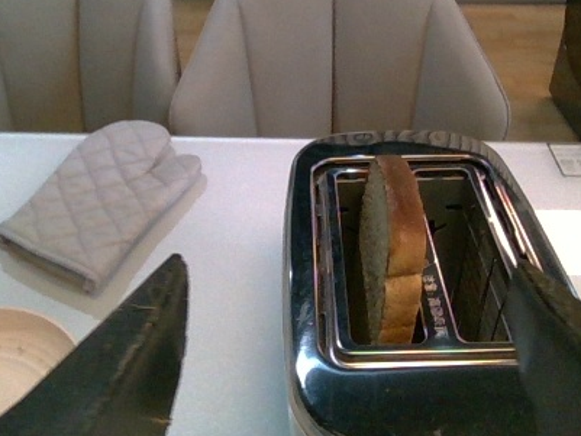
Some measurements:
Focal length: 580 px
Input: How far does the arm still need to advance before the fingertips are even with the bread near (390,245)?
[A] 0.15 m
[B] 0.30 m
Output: [A] 0.15 m
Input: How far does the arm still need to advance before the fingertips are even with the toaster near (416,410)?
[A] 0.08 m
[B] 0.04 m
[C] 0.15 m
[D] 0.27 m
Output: [A] 0.08 m
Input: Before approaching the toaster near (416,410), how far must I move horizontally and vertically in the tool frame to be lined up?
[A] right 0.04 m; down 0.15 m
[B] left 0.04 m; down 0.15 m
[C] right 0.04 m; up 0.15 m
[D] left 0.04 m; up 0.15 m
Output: [A] right 0.04 m; down 0.15 m
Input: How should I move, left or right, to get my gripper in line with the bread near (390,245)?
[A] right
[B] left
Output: [A] right
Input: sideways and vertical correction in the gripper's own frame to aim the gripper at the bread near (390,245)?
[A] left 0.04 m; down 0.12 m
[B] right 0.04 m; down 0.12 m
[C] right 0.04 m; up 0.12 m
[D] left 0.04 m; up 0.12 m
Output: [B] right 0.04 m; down 0.12 m
